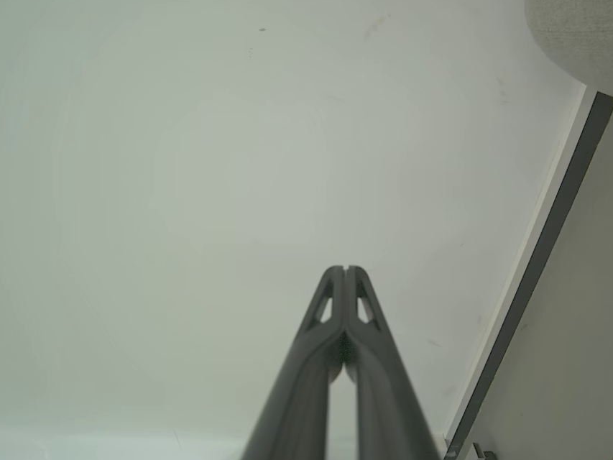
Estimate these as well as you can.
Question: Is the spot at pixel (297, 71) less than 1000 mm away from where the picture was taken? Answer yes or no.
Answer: yes

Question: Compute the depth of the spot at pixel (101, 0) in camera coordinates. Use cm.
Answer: Close to 53 cm.

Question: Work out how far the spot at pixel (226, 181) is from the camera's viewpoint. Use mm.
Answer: Estimated at 646 mm.

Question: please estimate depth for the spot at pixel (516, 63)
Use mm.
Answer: The depth is 526 mm.

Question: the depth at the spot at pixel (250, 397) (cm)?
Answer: Approximately 92 cm.

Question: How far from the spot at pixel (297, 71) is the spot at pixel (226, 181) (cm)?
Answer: roughly 22 cm

